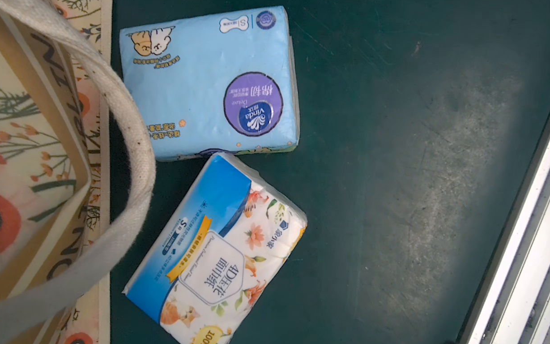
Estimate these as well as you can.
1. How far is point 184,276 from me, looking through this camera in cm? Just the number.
22.0
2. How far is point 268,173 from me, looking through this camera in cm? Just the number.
28.7
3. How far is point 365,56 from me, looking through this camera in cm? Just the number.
27.7
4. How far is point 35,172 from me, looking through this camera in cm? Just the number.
15.4
